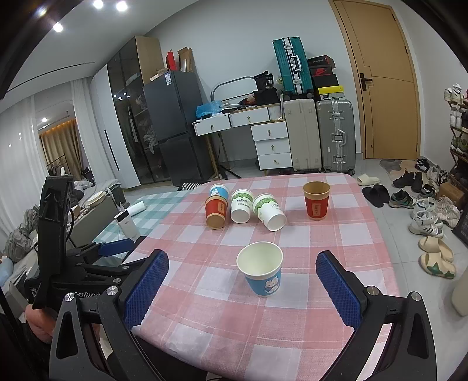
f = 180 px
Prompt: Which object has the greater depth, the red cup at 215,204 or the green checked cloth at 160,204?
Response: the green checked cloth

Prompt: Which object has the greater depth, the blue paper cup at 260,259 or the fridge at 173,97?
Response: the fridge

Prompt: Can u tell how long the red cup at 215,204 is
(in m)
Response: 0.101 metres

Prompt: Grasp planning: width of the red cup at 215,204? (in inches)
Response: 2.4 inches

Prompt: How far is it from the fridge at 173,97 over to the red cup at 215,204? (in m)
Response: 1.819 metres

